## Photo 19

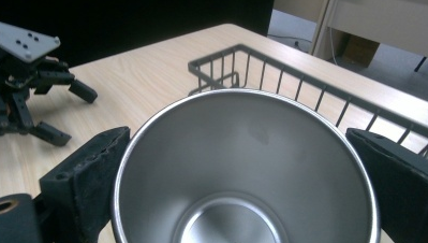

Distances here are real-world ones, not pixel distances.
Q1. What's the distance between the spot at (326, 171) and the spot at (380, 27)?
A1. 165.3 centimetres

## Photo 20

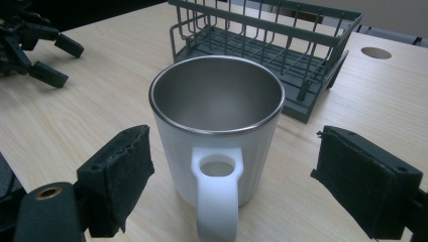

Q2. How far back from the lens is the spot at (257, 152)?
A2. 13.7 centimetres

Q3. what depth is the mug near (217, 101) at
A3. 19.5 centimetres

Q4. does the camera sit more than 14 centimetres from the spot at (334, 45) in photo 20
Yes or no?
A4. yes

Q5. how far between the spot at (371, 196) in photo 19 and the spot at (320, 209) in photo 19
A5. 2.0 centimetres

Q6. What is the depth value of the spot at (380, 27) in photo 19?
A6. 133.8 centimetres

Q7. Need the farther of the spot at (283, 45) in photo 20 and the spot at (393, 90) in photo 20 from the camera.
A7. the spot at (283, 45) in photo 20

